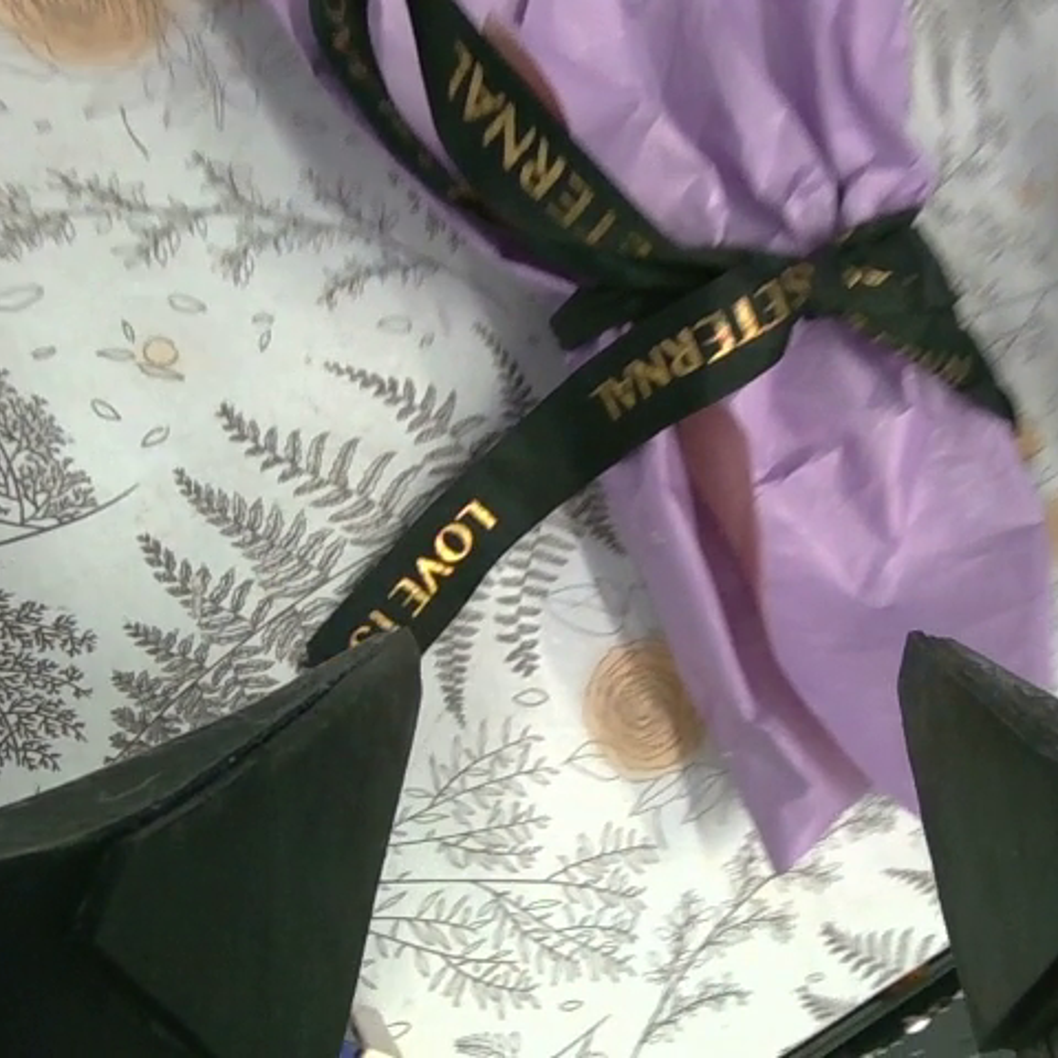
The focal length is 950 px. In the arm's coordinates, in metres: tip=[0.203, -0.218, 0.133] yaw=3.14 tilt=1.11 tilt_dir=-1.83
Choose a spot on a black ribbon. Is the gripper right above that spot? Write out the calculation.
Black ribbon: at (713, 307)
Going straight down, the gripper lands at: (465, 679)
Gap right in the image ≈ 0.035 m
Gap up in the image ≈ 0.083 m
Image right, in the arm's axes = (cos(yaw), sin(yaw)) = (cos(3.14), sin(3.14)) = (-1.000, 0.002)
Image up, in the arm's axes = (-sin(yaw), cos(yaw)) = (-0.002, -1.000)
Move = gap right · image right + gap up · image up = 0.035 · (-1.000, 0.002) + 0.083 · (-0.002, -1.000) = (-0.035, -0.083) m
New position = tip + move = (0.203, -0.218) + (-0.035, -0.083) = (0.168, -0.301) m
Distance to move = √((-0.035)² + (-0.083)²) = 0.090 m
Lined up (within 0.02 m)? 0.090 ≥ 0.02, so no
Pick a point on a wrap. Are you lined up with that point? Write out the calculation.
Wrap: at (816, 483)
Going straight down, the gripper lands at: (465, 679)
Gap right in the image ≈ 0.093 m
Gap up in the image ≈ 0.057 m
Image right, in the arm's axes = (cos(yaw), sin(yaw)) = (cos(3.14), sin(3.14)) = (-1.000, 0.002)
Image up, in the arm's axes = (-sin(yaw), cos(yaw)) = (-0.002, -1.000)
Move = gap right · image right + gap up · image up = 0.093 · (-1.000, 0.002) + 0.057 · (-0.002, -1.000) = (-0.093, -0.057) m
New position = tip + move = (0.203, -0.218) + (-0.093, -0.057) = (0.110, -0.275) m
Distance to move = √((-0.093)² + (-0.057)²) = 0.109 m
Lined up (within 0.02 m)? 0.109 ≥ 0.02, so no
